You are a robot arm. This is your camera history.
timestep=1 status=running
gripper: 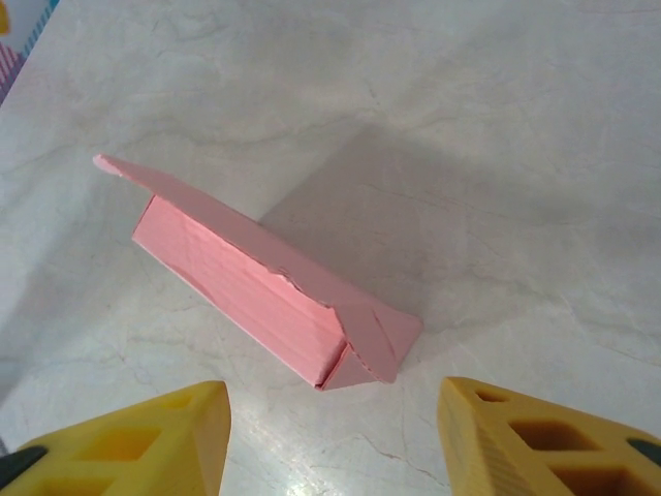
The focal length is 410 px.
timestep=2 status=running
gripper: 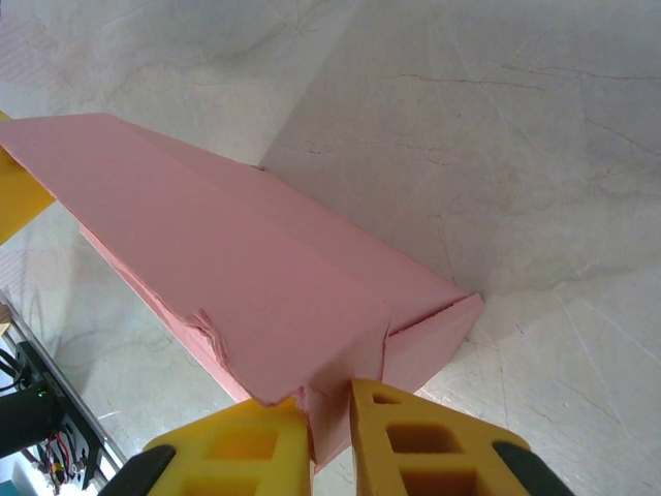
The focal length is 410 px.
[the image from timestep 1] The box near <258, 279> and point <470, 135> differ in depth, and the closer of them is the box near <258, 279>.
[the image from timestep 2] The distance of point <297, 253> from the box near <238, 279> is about 2 cm.
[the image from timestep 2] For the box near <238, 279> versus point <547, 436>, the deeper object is point <547, 436>.
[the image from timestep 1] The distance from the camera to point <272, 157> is 34 cm.
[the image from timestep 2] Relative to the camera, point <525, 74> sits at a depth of 16 cm.
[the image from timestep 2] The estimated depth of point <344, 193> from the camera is 22 cm.
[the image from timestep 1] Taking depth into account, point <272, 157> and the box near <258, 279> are 17 cm apart.
